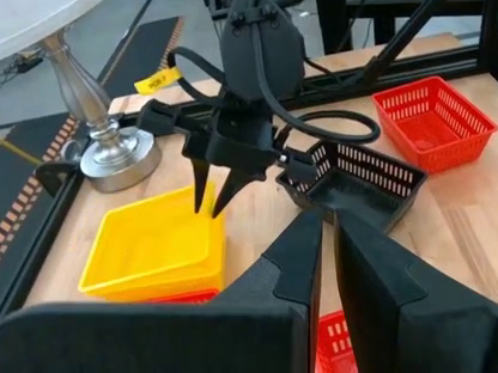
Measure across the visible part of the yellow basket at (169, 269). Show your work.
Actual span ≈ 15.1 cm
Edges: (90, 254), (224, 235)
Apparent span = √((224 − 90)² + (254 − 235)²) = 135 px
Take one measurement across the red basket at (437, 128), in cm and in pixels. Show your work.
Actual span ≈ 15.6 cm
Edges: (396, 87), (470, 161)
Apparent span = √((470 − 396)² + (161 − 87)²) = 105 px
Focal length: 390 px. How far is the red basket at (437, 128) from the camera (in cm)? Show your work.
Distance from the camera = focal length × actual span ÷ apparent span = 390 × 15.6 ÷ 105 = 57.9 cm
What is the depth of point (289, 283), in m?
0.063
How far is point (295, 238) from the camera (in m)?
0.083
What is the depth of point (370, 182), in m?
0.520
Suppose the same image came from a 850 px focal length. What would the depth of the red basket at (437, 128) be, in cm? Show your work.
Distance from the camera = focal length × actual span ÷ apparent span = 850 × 15.6 ÷ 105 = 126.3 cm
